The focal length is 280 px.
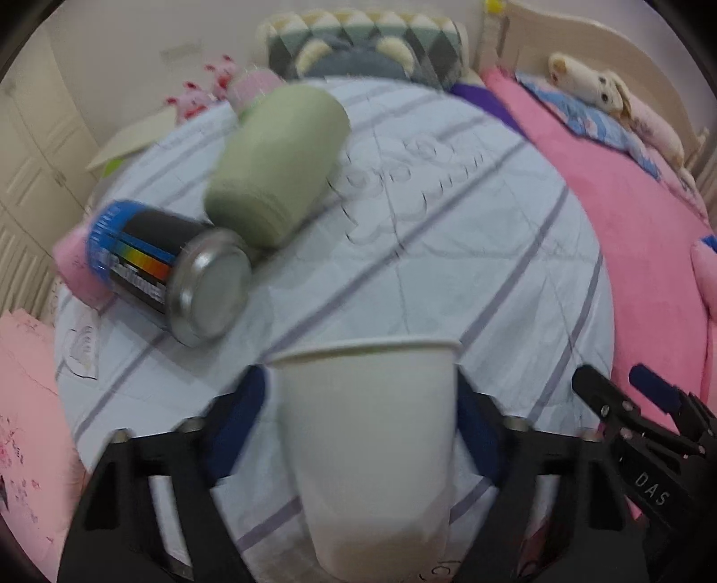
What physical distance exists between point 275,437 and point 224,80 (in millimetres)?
902

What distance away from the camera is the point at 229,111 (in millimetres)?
283

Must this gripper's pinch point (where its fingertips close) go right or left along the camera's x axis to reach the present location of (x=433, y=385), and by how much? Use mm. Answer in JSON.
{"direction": "right", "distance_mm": 25}

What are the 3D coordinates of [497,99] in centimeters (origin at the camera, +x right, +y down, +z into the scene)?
(44.3, -59.6, 59.9)

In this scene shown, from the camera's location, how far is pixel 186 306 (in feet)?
0.349

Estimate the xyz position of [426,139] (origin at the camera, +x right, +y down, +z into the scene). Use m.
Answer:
(0.070, -0.147, 0.225)

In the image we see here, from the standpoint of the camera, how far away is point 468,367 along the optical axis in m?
0.131

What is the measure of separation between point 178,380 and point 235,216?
100mm

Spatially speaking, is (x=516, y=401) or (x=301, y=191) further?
(x=301, y=191)

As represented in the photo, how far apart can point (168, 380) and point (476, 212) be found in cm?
23.3

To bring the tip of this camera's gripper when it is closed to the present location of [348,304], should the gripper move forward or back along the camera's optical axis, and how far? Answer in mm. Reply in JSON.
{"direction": "forward", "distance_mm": 23}

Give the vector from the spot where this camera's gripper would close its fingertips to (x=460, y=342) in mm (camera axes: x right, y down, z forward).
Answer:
(56, -10, 4)

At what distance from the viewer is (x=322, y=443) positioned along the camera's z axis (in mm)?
77

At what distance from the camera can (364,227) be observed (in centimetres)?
17.8

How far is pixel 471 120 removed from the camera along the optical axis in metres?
0.248

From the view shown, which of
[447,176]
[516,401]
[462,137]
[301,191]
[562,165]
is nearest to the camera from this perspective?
[516,401]

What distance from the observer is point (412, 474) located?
71 mm

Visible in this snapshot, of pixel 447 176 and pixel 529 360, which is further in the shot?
pixel 447 176

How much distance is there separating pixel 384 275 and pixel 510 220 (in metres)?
0.109

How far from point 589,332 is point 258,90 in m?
0.323

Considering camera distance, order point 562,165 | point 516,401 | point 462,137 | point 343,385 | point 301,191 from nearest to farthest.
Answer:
point 343,385, point 516,401, point 301,191, point 462,137, point 562,165

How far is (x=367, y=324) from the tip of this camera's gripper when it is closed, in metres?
0.027

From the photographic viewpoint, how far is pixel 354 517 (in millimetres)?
68

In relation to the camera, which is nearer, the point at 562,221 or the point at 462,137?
the point at 562,221

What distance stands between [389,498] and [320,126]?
0.191 m

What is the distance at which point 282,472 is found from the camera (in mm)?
112

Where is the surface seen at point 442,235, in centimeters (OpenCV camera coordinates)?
(5.9, -3.9, 17.2)
